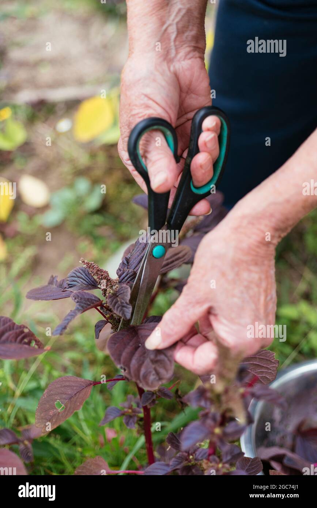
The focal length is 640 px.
(1) nearer the camera? pixel (169, 20) or the dark purple leaf at pixel (141, 356)
Solution: dark purple leaf at pixel (141, 356)
(2) Quick one: depth of the scissors at pixel (161, 199)? [centimetres] Number only.
Solution: 56.1
(3) Compute the norm of the vector from the scissors at pixel (161, 199) to the dark purple leaf at pixel (141, 356). [centimetres] Number only.
Solution: 13.8
(4) Less than 40 cm between the lens and pixel (157, 43)?
Solution: No.
(5) So how far away from us is pixel (283, 381) in this picture? [centimetres] Number only.
Solution: 70.8
